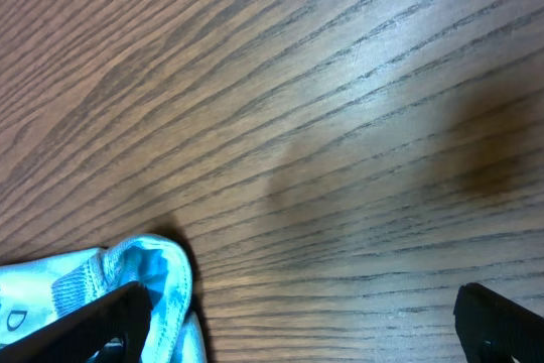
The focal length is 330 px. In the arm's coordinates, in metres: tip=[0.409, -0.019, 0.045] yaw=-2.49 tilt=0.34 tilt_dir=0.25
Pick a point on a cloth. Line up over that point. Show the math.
Cloth: at (37, 290)
Where the gripper would land: (340, 227)
Gap right in the picture: about -0.193 m
Gap up in the picture: about -0.070 m
Picture right, in the arm's axes = (cos(yaw), sin(yaw)) = (cos(-2.49), sin(-2.49)) = (-0.795, -0.606)
Picture up, in the arm's axes = (-sin(yaw), cos(yaw)) = (0.606, -0.795)
Move = gap right * picture right + gap up * picture up = -0.193 * (-0.795, -0.606) + (-0.070) * (0.606, -0.795) = (0.111, 0.173) m
New position = tip + move = (0.409, -0.019) + (0.111, 0.173) = (0.520, 0.154) m
Distance to move = sqrt(0.111^2 + 0.173^2) = 0.206 m
Lined up already (within 0.02 m)? 0.206 >= 0.02, so no
